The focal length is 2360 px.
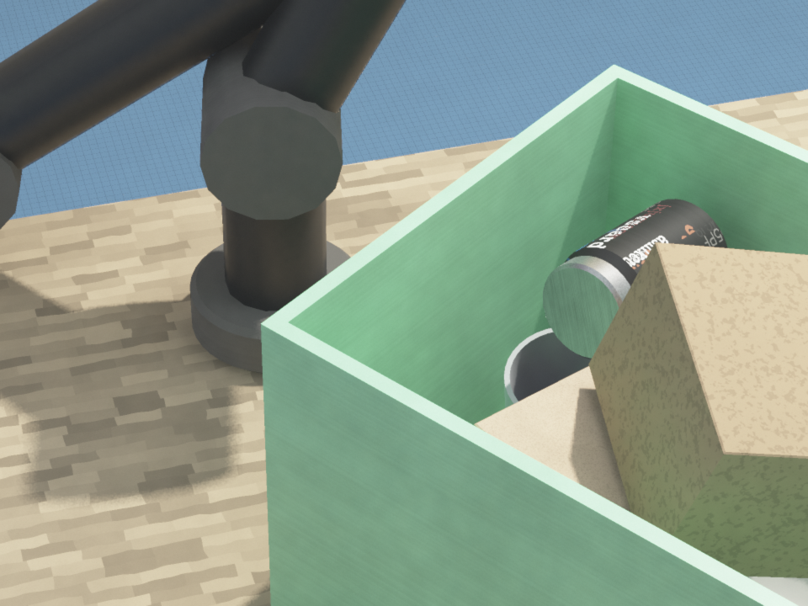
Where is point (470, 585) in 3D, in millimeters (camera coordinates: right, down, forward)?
(33, 139, 1162)

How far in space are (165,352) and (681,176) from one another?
0.354m

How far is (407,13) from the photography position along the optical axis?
2959 millimetres

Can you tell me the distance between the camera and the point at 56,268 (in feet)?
5.081

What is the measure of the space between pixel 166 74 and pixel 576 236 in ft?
0.862

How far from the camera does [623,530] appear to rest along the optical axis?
3.486 feet

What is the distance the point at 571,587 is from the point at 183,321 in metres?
0.471

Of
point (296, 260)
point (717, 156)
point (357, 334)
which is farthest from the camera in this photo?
point (296, 260)

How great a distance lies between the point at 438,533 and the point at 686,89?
1748 mm

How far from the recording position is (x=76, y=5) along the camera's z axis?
116.66 inches

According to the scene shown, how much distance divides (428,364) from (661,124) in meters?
0.190

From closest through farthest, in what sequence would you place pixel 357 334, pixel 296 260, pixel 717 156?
pixel 357 334
pixel 717 156
pixel 296 260

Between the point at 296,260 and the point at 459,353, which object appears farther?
the point at 296,260

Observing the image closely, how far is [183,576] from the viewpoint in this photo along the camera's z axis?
4.385ft

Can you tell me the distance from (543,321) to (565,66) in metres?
1.512

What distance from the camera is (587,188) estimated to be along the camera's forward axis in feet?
4.480

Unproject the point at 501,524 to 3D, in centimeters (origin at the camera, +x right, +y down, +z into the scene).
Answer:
(4.6, 10.5, 112.0)

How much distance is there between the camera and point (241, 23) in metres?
1.368

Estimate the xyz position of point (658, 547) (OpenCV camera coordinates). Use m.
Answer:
(0.113, 0.109, 1.052)

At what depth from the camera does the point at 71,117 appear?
143.7 cm

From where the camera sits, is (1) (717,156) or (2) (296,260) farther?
(2) (296,260)

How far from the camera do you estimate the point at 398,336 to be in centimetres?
126.2
